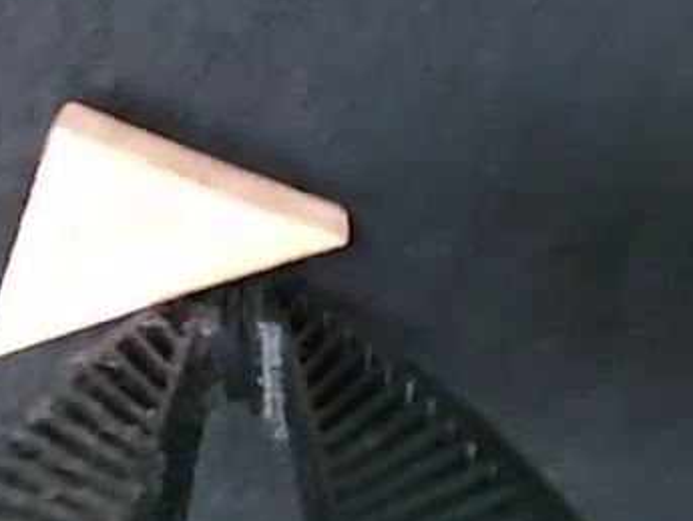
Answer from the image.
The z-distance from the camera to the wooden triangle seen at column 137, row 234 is 108 millimetres.
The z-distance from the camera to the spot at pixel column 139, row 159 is 103 millimetres.
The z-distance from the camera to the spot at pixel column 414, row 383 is 108 millimetres.
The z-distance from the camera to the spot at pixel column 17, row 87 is 101 millimetres.
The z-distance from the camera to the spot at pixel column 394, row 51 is 99 millimetres.
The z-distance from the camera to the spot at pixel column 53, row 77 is 100 millimetres.
